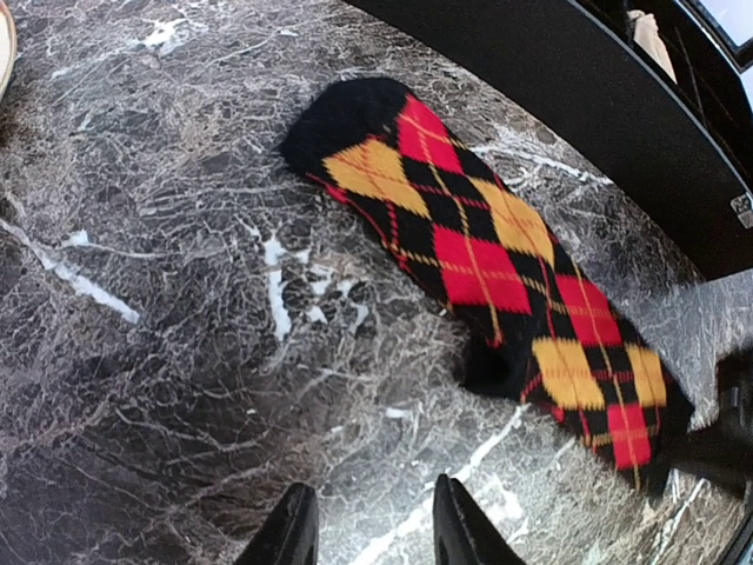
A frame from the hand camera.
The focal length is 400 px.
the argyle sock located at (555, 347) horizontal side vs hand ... Right.
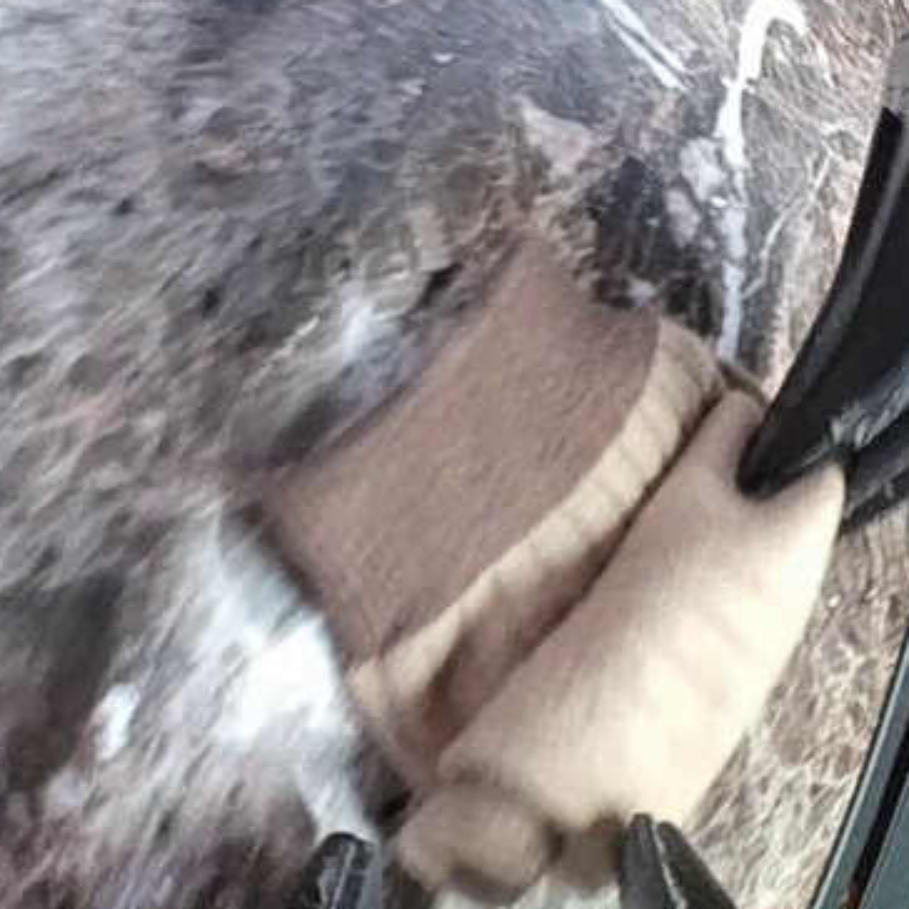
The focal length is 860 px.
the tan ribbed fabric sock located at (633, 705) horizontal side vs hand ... Right.
